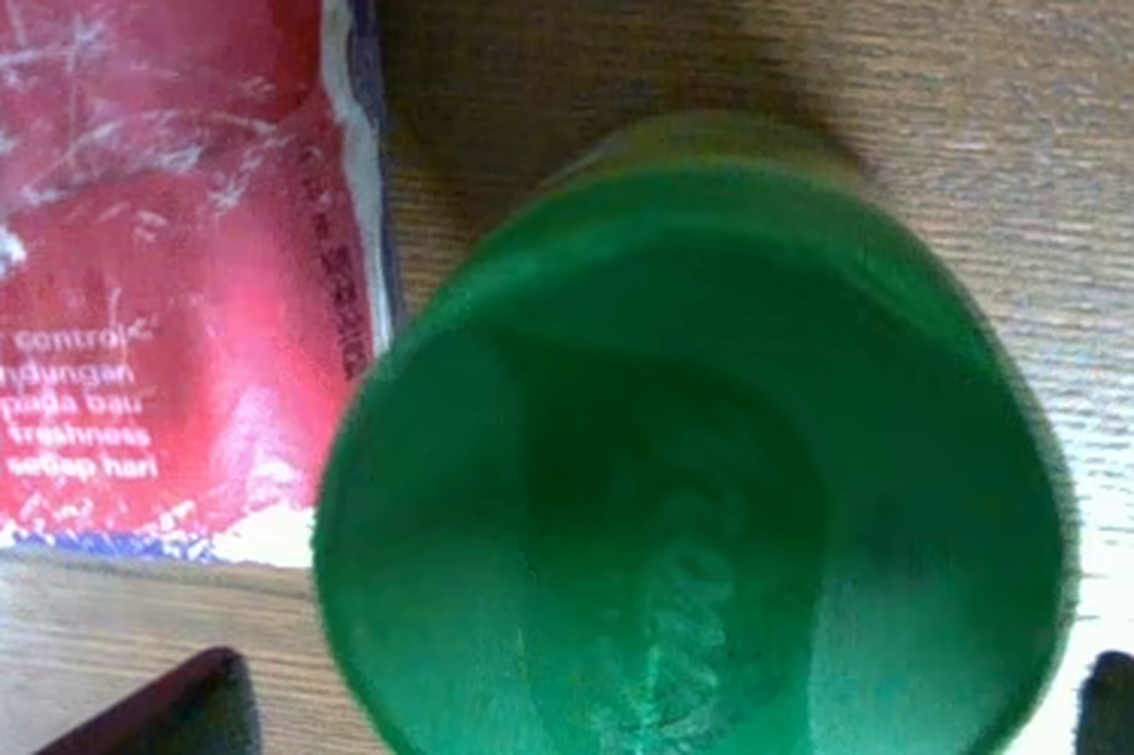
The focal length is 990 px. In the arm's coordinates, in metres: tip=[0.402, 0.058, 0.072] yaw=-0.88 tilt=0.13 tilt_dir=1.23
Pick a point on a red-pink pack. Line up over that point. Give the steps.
Red-pink pack: at (28, 165)
Spot straight below the gripper: (653, 706)
Error right in the image ≈ -0.065 m
Error up in the image ≈ 0.049 m
Image right, in the arm's axes = (cos(yaw), sin(yaw)) = (cos(-0.88), sin(-0.88)) = (0.637, -0.771)
Image up, in the arm's axes = (-sin(yaw), cos(yaw)) = (0.771, 0.637)
Move = error right × image right + error up × image up = -0.065 × (0.637, -0.771) + 0.049 × (0.771, 0.637) = (-0.004, 0.081) m
Target = tip + move = (0.402, 0.058) + (-0.004, 0.081) = (0.398, 0.139) m
Distance to move = √((-0.004)² + 0.081²) = 0.081 m
Already lined up (within 0.02 m)? 0.081 ≥ 0.02, so no
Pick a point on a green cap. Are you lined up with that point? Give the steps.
Green cap: at (695, 574)
Spot straight below the gripper: (653, 706)
Error right in the image ≈ 0.005 m
Error up in the image ≈ 0.020 m
Image right, in the arm's axes = (cos(yaw), sin(yaw)) = (cos(-0.88), sin(-0.88)) = (0.637, -0.771)
Image up, in the arm's axes = (-sin(yaw), cos(yaw)) = (0.771, 0.637)
Move = error right × image right + error up × image up = 0.005 × (0.637, -0.771) + 0.020 × (0.771, 0.637) = (0.019, 0.009) m
Target = tip + move = (0.402, 0.058) + (0.019, 0.009) = (0.421, 0.067) m
Distance to move = √(0.019² + 0.009²) = 0.021 m
Lined up (within 0.02 m)? 0.021 ≥ 0.02, so no
